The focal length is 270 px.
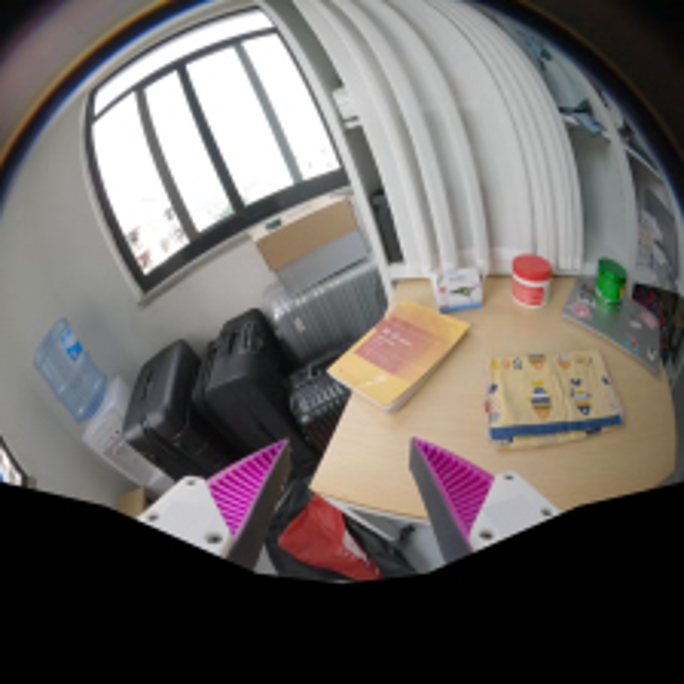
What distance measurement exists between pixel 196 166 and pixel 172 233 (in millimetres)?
318

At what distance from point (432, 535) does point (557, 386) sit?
2.516 ft

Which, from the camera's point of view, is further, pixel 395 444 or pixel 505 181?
pixel 505 181

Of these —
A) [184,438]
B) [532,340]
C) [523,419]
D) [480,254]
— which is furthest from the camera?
[184,438]

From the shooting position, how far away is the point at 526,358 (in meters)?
0.382

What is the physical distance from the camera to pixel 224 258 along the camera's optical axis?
0.960m

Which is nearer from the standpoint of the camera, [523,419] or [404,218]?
[523,419]

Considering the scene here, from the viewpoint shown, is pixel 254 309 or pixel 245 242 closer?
pixel 245 242

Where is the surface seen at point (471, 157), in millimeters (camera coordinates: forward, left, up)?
(390, -259, 369)

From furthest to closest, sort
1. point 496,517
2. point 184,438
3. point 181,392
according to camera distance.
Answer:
point 181,392 → point 184,438 → point 496,517

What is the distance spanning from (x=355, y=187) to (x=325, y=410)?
0.617 m

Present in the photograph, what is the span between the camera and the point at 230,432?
0.827 metres

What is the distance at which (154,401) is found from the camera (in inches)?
26.85

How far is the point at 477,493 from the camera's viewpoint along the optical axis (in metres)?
0.084

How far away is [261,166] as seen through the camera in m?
0.941

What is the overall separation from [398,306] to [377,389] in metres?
0.221

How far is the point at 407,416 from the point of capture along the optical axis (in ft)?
1.295

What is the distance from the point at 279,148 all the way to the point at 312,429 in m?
1.149

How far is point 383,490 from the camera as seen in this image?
1.038 feet

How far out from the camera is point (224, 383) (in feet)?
2.376

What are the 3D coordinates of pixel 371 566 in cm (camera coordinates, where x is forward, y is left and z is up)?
(69.6, -10.3, -81.6)

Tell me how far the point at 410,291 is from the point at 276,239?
43.2cm

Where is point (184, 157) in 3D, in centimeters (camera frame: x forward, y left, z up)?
(77.9, 68.2, 79.6)
